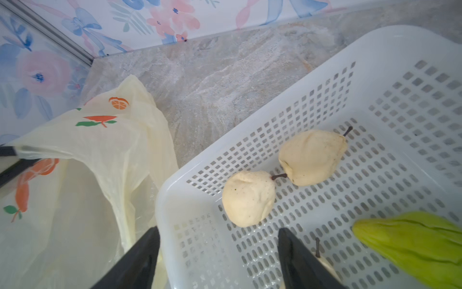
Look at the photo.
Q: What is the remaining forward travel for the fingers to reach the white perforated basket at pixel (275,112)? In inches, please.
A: Looks like 5.5 in.
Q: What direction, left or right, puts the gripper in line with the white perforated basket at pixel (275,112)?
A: Right, judging by the image.
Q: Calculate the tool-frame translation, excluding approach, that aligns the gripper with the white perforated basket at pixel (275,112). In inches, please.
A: The gripper should go 2.7 in right and 1.2 in up.
